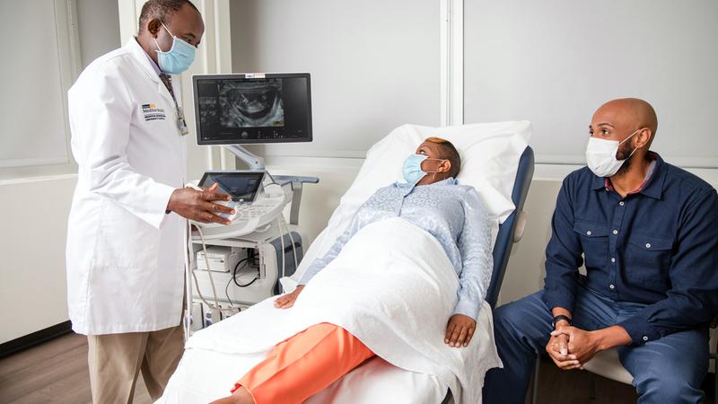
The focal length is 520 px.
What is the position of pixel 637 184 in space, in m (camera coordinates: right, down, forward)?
(0.84, -0.05, 1.55)

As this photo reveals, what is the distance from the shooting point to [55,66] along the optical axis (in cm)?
275

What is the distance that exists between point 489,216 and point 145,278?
1122mm

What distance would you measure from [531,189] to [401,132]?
0.65 meters

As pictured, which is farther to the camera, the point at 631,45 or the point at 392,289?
the point at 631,45

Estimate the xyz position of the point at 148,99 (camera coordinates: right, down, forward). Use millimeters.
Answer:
(-612, -299, 1499)

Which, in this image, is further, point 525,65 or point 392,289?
point 525,65

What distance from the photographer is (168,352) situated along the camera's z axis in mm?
1700

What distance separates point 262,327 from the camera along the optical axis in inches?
51.9

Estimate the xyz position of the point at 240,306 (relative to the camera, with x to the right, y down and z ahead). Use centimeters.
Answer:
(-47, 42, 207)

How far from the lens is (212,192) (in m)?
1.34

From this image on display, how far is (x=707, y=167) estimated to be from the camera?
6.83ft

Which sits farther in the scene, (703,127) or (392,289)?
(703,127)

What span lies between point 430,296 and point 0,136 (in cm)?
237

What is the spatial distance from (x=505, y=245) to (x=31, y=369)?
2.11m

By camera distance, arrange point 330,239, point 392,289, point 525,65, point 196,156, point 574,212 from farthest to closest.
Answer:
point 196,156 → point 525,65 → point 330,239 → point 574,212 → point 392,289

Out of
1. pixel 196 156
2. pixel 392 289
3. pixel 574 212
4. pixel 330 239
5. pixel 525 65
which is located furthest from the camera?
pixel 196 156

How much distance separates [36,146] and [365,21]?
6.03 ft

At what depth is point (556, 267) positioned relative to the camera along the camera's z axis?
65.8 inches

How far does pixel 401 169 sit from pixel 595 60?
988mm

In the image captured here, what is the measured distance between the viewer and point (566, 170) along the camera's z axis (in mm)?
2324

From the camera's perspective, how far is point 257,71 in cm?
305

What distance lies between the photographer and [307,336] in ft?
3.69
